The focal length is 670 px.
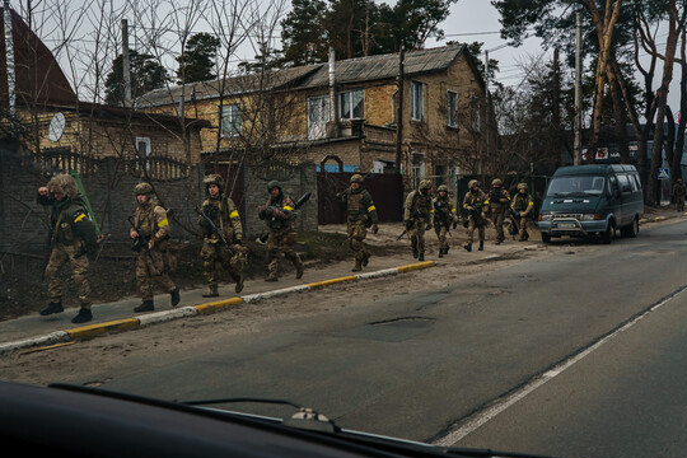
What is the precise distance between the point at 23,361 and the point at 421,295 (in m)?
5.84

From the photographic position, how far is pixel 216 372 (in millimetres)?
6067

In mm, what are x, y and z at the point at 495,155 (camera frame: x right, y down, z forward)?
(6038, -2908, 26613)

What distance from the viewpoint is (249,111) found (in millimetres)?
14795

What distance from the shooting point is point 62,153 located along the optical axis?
40.0 feet

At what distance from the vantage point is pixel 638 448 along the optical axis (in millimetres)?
4073

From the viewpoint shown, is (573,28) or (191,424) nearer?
(191,424)

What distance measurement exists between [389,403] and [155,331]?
450 centimetres

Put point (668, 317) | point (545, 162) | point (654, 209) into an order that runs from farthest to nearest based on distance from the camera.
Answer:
1. point (654, 209)
2. point (545, 162)
3. point (668, 317)

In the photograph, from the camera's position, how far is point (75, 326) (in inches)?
339

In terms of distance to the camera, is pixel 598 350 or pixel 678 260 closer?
pixel 598 350

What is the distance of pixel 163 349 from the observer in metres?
7.34

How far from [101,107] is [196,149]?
9.24 m

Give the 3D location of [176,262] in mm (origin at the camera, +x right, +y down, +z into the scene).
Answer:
(-2925, 588, 11702)

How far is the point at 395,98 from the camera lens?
31181 mm

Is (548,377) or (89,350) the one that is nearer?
(548,377)

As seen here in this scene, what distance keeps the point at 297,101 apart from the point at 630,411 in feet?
43.9

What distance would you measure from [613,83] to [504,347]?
107 feet

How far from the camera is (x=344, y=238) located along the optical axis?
18317mm

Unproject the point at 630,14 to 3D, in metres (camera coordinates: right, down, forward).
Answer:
(15.55, -11.62, 36.27)

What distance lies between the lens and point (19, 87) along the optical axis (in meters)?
12.5

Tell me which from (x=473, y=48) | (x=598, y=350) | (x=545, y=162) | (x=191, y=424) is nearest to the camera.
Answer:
(x=191, y=424)

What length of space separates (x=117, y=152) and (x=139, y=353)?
7049 millimetres
